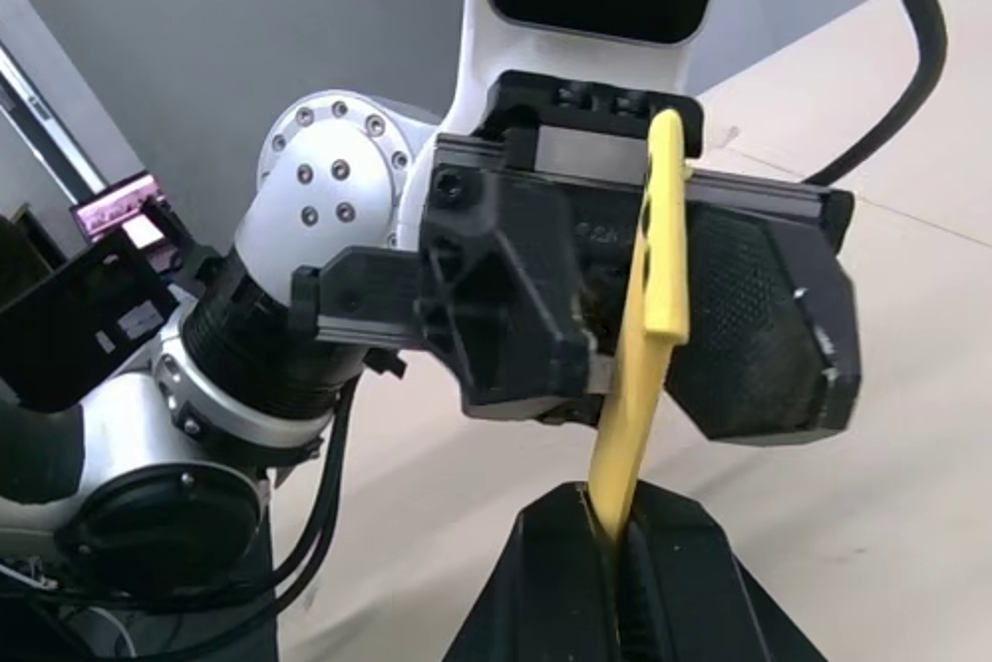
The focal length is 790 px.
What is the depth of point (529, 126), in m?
0.147
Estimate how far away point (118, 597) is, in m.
0.296
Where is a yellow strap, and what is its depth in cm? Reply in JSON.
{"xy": [659, 313], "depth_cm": 7.4}
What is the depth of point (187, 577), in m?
0.298
